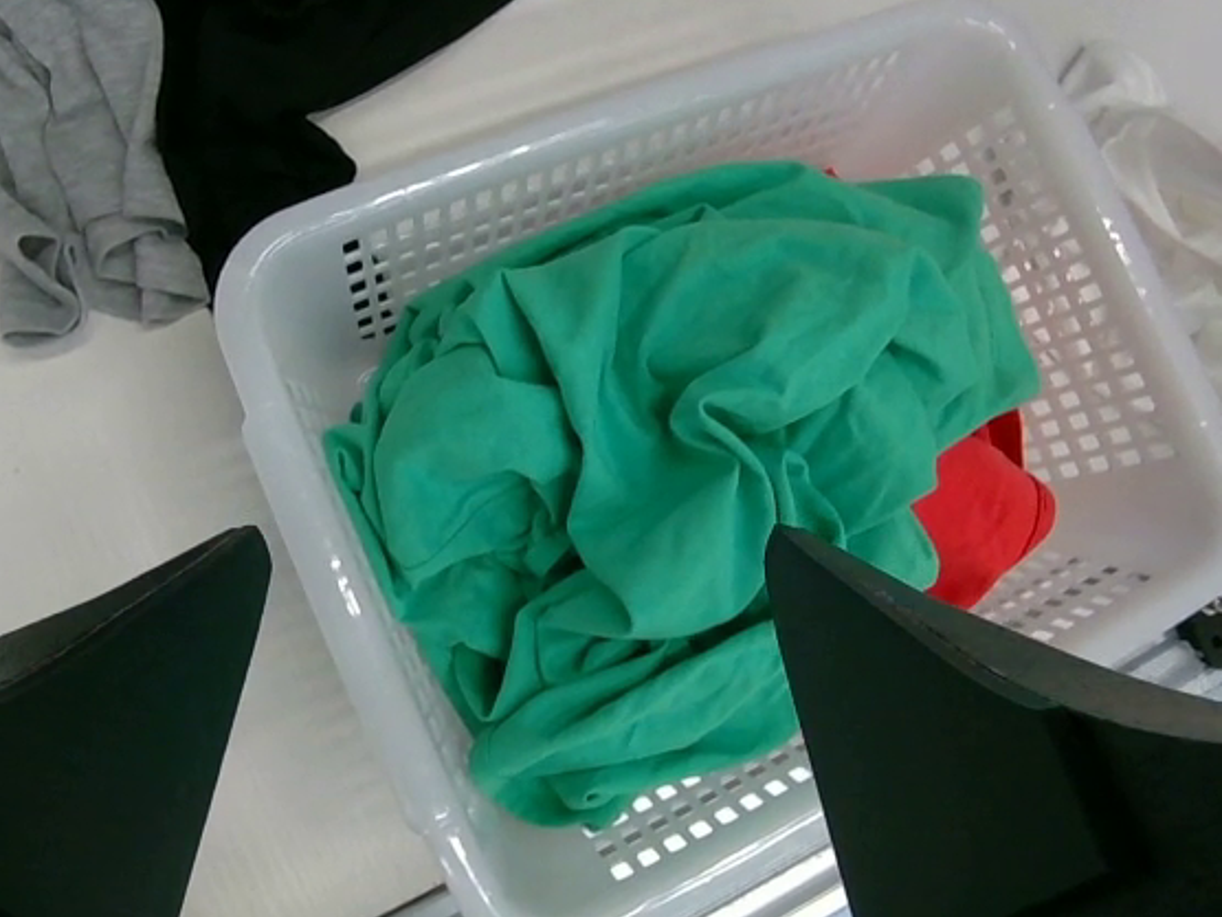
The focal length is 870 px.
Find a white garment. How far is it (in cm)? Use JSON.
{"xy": [1165, 166], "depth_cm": 41.5}
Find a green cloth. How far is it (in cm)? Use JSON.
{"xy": [741, 350], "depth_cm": 26.8}
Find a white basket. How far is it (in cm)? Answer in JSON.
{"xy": [930, 86], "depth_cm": 37.4}
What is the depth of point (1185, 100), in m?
0.497
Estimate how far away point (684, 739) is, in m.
0.302
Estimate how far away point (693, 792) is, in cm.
31.7
